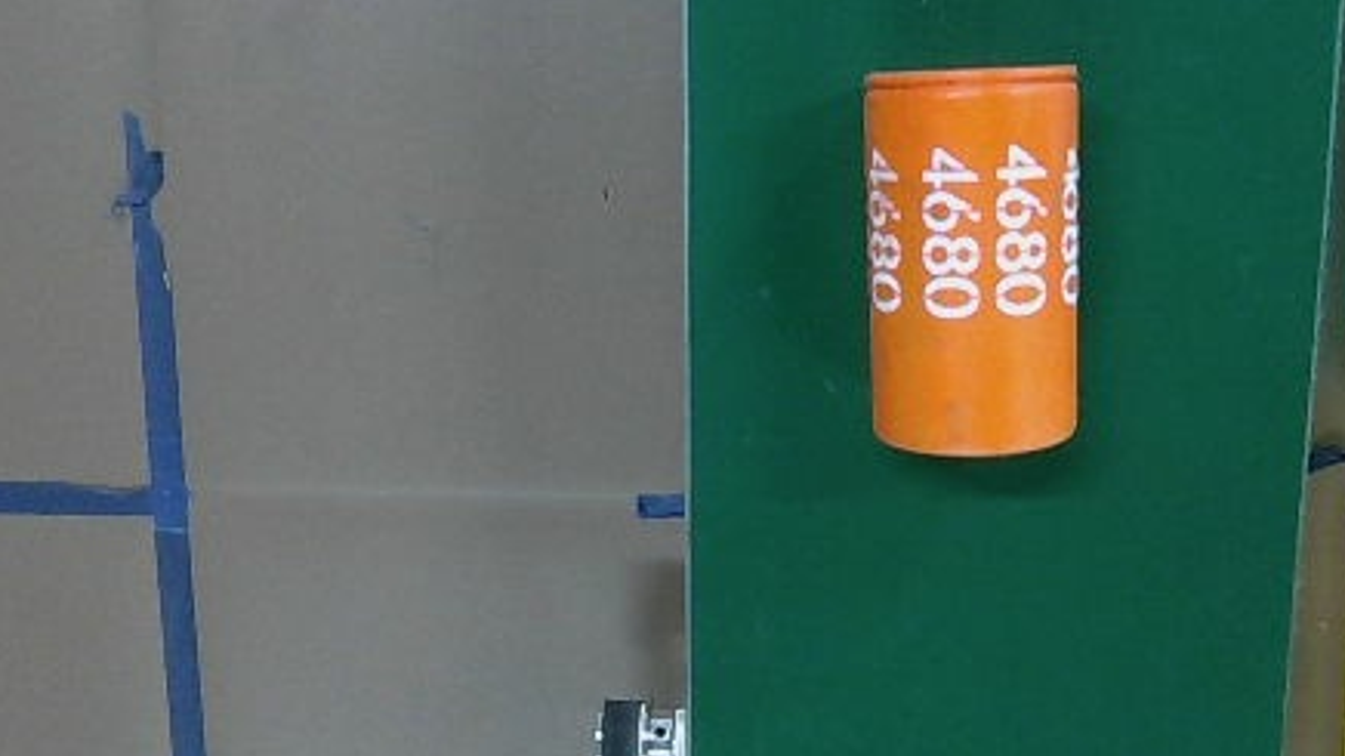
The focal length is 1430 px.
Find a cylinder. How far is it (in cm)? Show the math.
Pixel: (970, 149)
Edge pixels: (973, 69), (973, 455)
Apparent size = 455 - 69 = 386 px
True size ≈ 8.3 cm
Depth = focal length × true size / apparent size = 1430 × 8.3 / 386 = 30.7 cm
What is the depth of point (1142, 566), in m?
0.343
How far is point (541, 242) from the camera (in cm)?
40.1
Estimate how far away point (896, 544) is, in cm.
34.2
